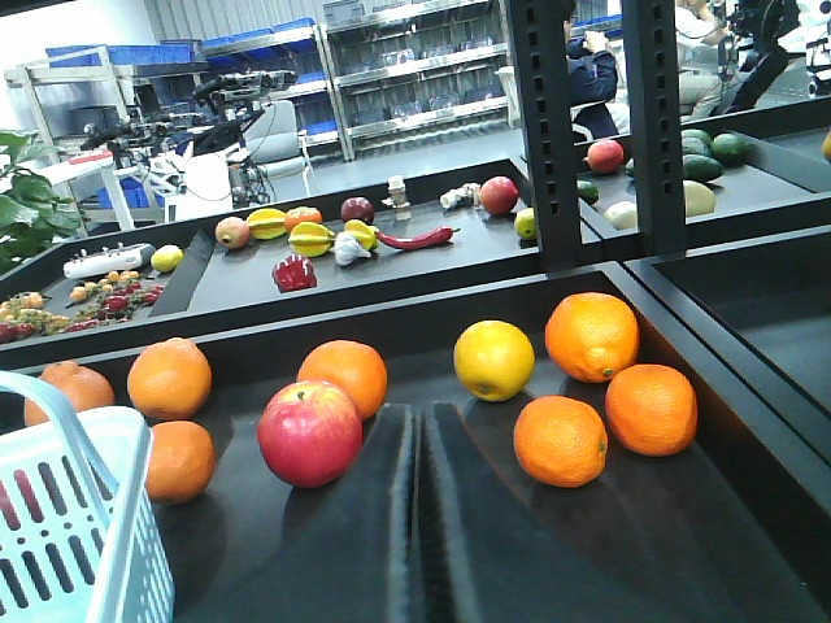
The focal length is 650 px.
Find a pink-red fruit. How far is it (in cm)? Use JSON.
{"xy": [308, 432], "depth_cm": 57.5}
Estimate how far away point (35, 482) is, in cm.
47.0
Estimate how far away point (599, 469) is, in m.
0.52
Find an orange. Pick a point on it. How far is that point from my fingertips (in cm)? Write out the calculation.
Where the fingertips would meet: at (419, 458), depth ≈ 12.0 cm
Orange: at (560, 440), depth ≈ 51.2 cm
Ahead = object depth - fingertip depth = 51.2 - 12.0 = 39.2 cm
Right of the fingertips ≈ 11.1 cm
Down from the fingertips ≈ 8.3 cm
Distance = √(ahead² + right² + down²) = √(39.2² + 11.1² + 8.3²) = 41.6 cm
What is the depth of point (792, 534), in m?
0.42
